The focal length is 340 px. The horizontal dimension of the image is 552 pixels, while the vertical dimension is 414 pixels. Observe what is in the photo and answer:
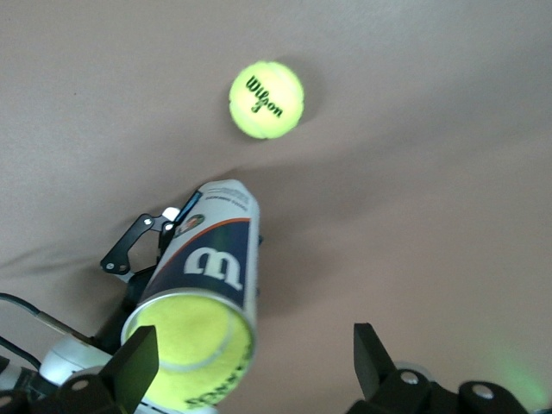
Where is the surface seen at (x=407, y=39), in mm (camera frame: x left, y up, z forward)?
(-126, 165, 323)

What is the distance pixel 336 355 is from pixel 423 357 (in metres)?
0.125

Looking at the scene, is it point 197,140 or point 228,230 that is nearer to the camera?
point 228,230

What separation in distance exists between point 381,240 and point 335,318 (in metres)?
0.126

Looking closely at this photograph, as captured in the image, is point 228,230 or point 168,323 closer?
point 168,323

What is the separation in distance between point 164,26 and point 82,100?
0.368ft

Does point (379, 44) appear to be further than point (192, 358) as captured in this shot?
Yes

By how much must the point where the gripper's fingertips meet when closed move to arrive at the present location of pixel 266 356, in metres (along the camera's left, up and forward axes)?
(0.005, -0.148, 0.303)

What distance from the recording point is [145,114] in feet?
1.120

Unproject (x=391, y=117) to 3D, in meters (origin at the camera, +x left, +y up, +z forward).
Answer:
(-0.119, 0.095, 0.350)

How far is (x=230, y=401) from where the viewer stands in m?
0.496

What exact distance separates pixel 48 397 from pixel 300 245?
0.314 m

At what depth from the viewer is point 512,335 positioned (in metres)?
0.465

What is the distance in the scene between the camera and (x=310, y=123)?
35.1 cm

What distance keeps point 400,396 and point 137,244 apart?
0.359 meters

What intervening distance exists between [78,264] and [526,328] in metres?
0.598

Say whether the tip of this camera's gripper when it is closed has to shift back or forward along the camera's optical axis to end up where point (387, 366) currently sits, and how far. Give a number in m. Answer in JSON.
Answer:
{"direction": "back", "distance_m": 0.050}

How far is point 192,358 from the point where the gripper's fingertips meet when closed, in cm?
5.3

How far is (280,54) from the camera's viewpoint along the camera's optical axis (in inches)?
12.80

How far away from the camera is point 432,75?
335 millimetres

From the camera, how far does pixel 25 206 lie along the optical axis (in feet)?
1.219

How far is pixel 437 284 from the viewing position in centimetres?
42.9

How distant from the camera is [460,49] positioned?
0.327 m

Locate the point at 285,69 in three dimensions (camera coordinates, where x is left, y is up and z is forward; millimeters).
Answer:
(-7, 124, 297)

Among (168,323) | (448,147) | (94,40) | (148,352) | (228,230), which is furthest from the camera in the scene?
(448,147)

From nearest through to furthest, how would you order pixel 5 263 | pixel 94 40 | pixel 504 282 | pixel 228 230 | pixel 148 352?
pixel 148 352 < pixel 228 230 < pixel 94 40 < pixel 5 263 < pixel 504 282

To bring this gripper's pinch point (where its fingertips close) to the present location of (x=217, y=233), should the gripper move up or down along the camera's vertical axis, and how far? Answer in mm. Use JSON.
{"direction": "up", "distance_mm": 42}
